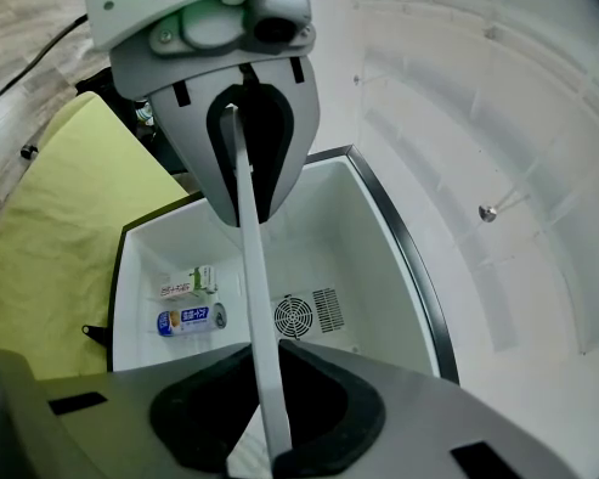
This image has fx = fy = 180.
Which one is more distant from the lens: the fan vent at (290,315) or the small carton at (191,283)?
the fan vent
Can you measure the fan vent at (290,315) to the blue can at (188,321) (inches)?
7.8 in
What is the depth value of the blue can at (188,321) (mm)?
267 mm
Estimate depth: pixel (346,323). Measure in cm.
35.4 cm
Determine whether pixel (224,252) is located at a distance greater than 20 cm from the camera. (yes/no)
yes
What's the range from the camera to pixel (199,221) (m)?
0.296 m
